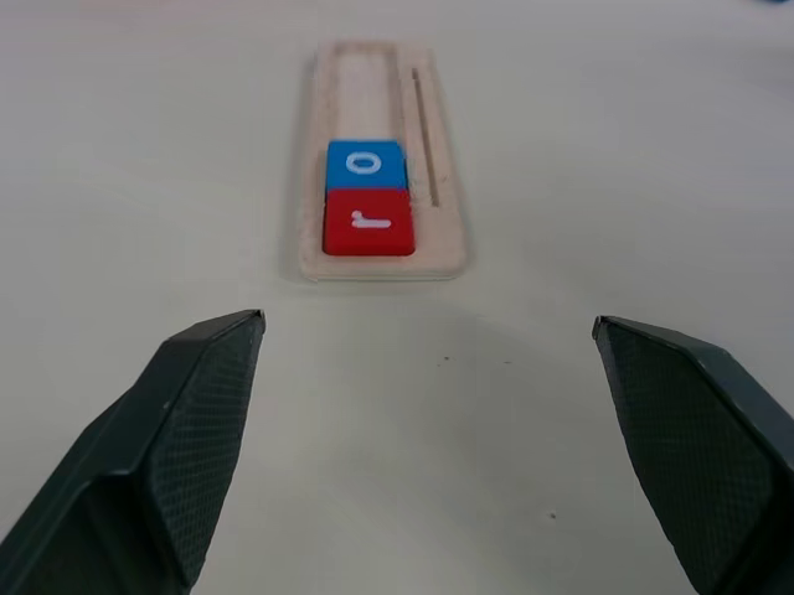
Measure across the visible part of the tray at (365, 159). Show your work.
Actual size ≈ 7.5 cm
Edge pixels: (294, 159), (453, 159)
Apparent size = 453 - 294 = 159 px
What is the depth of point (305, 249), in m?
0.19
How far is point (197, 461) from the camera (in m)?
0.07
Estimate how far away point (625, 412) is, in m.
0.09
